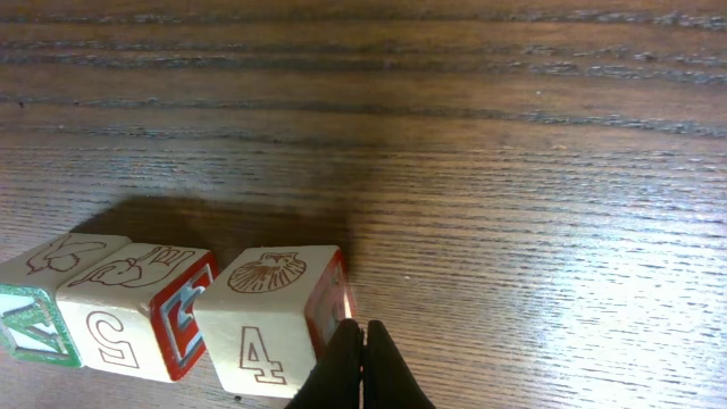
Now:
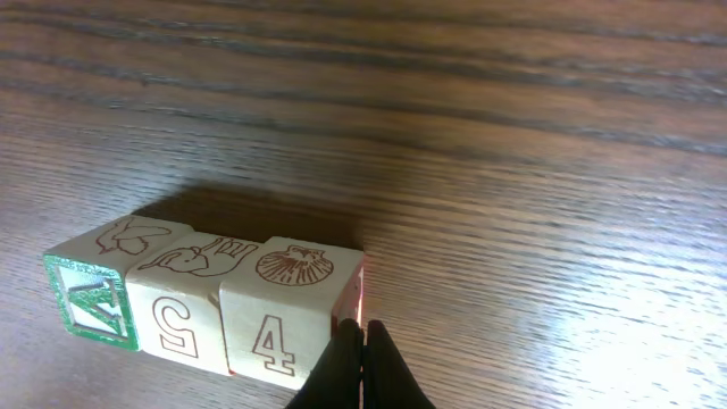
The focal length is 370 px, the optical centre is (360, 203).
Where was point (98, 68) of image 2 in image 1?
out of view
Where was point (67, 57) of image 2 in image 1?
out of view
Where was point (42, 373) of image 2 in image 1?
out of view
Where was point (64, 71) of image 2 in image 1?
out of view
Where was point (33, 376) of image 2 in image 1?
out of view
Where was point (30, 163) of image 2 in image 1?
out of view
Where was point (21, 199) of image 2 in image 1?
out of view
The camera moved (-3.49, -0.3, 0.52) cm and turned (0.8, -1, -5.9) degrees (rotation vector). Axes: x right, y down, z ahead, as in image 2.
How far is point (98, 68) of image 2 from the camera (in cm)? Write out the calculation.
Match in image 1: out of view, so can't triangulate
Depth: about 11.7 cm
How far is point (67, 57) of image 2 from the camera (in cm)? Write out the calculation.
Match in image 1: out of view, so can't triangulate
Depth: about 11.9 cm
